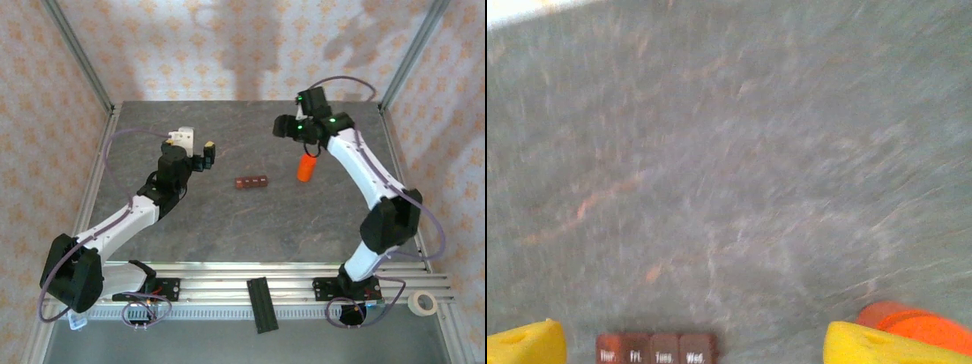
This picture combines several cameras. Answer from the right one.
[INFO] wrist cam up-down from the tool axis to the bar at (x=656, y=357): down: 0.178 meters
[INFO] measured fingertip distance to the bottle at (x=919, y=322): 0.144 meters
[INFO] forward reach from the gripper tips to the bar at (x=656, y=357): 0.147 meters
